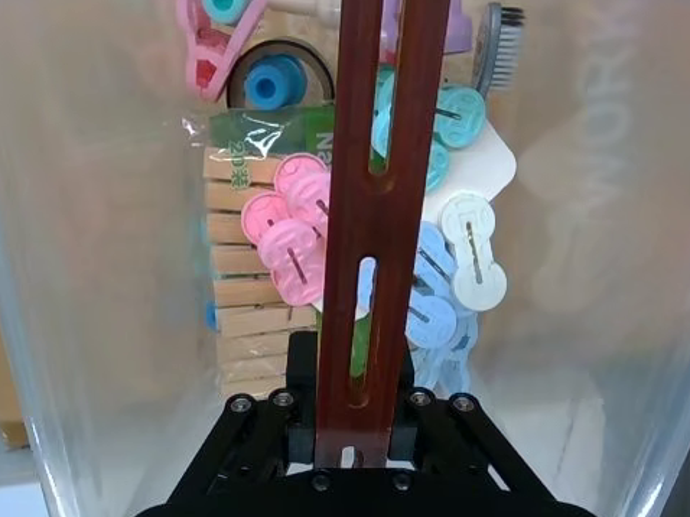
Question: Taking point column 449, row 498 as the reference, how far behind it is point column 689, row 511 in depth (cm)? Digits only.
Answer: 108.2

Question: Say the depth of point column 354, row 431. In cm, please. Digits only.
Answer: 14.3

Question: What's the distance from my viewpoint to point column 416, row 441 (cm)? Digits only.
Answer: 14.8

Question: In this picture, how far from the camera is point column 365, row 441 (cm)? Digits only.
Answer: 14.4

